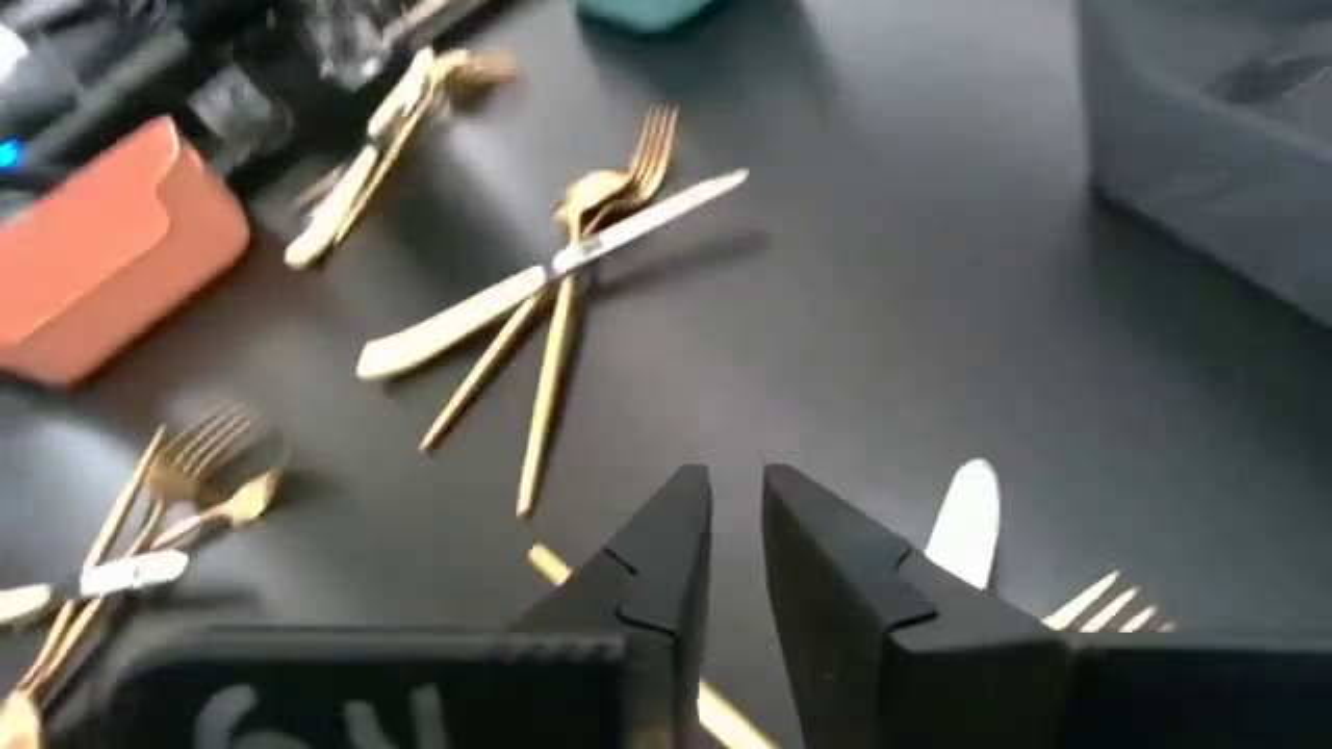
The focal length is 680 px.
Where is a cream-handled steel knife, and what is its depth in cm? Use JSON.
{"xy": [400, 352], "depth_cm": 33.9}
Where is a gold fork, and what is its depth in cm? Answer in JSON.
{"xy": [650, 177], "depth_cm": 34.8}
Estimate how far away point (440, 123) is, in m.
0.480
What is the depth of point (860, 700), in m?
0.066
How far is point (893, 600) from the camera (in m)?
0.064
